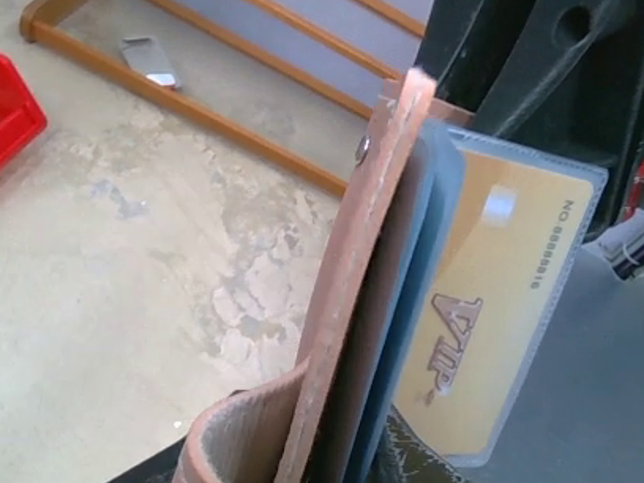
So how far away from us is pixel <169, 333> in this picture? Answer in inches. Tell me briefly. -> It's roughly 21.6 inches from the lens.
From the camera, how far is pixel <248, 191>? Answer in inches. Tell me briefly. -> Roughly 27.6 inches from the viewpoint.
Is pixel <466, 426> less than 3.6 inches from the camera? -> No
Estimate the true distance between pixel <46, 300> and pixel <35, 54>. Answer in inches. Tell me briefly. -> About 12.7 inches, straight-line.
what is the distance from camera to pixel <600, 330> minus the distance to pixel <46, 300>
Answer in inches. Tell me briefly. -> Roughly 10.6 inches.
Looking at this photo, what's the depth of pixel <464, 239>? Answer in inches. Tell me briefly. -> I'd say 5.8 inches.
